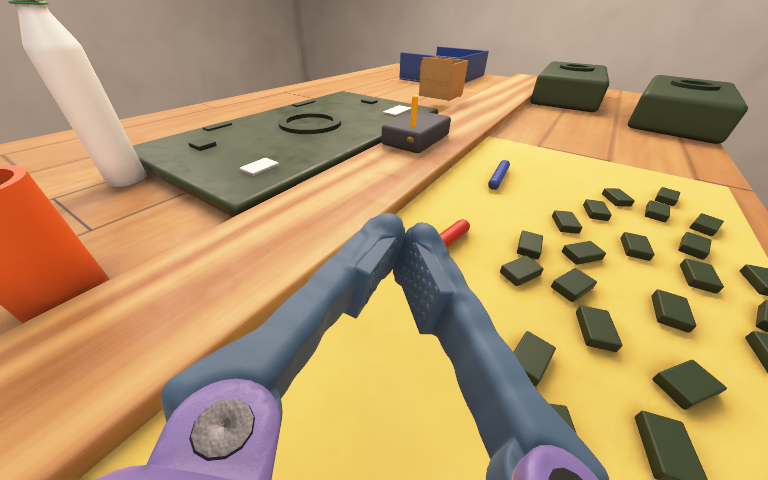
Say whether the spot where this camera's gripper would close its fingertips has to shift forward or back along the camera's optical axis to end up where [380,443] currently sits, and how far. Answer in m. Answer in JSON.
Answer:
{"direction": "forward", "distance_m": 0.038}

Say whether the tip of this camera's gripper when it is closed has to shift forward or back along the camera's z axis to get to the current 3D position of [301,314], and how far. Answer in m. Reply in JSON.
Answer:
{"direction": "back", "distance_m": 0.060}

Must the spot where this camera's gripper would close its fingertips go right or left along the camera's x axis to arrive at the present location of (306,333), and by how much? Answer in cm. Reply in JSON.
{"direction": "left", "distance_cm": 2.6}

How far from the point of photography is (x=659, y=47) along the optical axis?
1743 mm

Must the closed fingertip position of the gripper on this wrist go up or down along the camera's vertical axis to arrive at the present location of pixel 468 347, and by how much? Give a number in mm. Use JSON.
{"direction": "down", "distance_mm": 30}

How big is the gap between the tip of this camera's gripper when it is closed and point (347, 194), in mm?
246

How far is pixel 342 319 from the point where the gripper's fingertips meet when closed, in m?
0.130

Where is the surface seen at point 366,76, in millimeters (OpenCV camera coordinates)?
(-66, -620, 1125)

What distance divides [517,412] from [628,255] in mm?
332

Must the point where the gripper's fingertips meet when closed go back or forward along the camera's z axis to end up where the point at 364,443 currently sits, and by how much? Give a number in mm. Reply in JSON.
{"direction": "forward", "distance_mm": 37}

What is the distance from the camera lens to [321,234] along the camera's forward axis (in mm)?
303

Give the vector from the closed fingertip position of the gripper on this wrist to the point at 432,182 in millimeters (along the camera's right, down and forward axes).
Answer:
(64, -86, 299)

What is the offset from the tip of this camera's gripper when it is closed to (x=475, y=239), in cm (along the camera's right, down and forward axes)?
(9.5, -0.2, 19.5)

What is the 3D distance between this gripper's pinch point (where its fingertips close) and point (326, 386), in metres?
0.124

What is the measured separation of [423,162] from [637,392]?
352 millimetres

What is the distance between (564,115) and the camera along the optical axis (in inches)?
29.88

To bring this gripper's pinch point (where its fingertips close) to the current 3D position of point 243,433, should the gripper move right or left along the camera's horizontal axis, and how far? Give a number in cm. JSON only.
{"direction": "left", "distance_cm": 3.0}

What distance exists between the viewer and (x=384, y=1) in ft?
8.060

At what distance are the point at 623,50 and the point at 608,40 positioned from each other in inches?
4.31

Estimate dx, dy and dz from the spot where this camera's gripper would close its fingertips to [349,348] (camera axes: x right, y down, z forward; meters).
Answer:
(-0.033, 0.079, 0.085)
